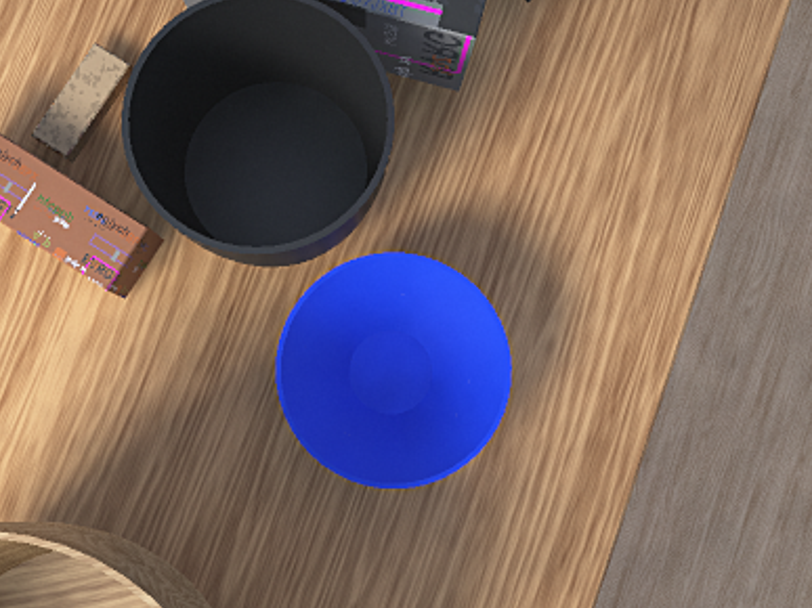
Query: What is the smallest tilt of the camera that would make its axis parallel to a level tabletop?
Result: 84 degrees
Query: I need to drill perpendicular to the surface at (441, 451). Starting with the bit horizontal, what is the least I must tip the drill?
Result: 37 degrees
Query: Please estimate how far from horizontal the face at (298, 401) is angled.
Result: 54 degrees
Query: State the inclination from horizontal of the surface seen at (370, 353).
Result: 1 degree
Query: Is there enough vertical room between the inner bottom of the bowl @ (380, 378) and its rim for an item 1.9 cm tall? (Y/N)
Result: Y
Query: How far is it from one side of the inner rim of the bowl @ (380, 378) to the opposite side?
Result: 9.1 cm
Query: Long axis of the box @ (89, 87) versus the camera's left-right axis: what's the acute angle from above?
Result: 58 degrees
